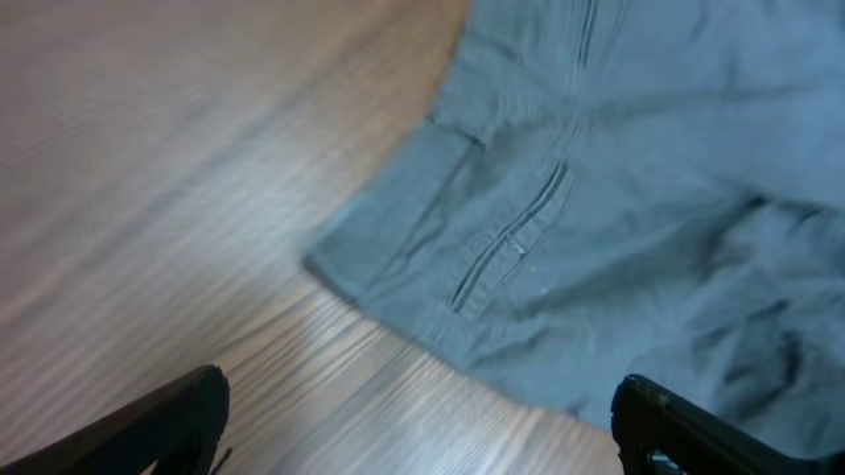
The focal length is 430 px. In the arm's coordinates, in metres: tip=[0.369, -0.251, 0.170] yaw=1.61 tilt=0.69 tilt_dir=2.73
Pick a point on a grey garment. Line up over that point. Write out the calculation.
Grey garment: at (590, 235)
Spot straight below the gripper: (323, 336)
Offset right in the image ≈ 0.202 m
Offset up in the image ≈ 0.075 m
Image right, in the arm's axes = (cos(yaw), sin(yaw)) = (cos(1.61), sin(1.61)) = (-0.039, 0.999)
Image up, in the arm's axes = (-sin(yaw), cos(yaw)) = (-0.999, -0.039)
Move = offset right × image right + offset up × image up = 0.202 × (-0.039, 0.999) + 0.075 × (-0.999, -0.039) = (-0.083, 0.199) m
New position = tip + move = (0.369, -0.251) + (-0.083, 0.199) = (0.286, -0.052) m
Distance to move = √((-0.083)² + 0.199²) = 0.216 m
Lined up already (within 0.02 m)? 0.216 ≥ 0.02, so no
